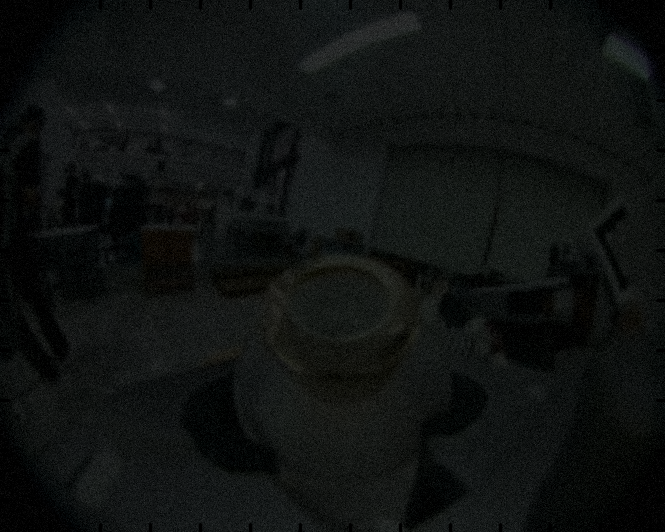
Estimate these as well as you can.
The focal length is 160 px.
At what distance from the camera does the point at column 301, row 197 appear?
The point at column 301, row 197 sits about 346 cm away.
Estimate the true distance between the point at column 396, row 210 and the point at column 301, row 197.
Approximately 214 cm.
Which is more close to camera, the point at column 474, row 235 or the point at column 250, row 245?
Going with the point at column 474, row 235.
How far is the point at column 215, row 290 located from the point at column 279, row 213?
327 cm
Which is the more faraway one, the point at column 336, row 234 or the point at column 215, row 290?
That's the point at column 336, row 234.
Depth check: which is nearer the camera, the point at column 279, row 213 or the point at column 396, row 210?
I'd say the point at column 396, row 210.
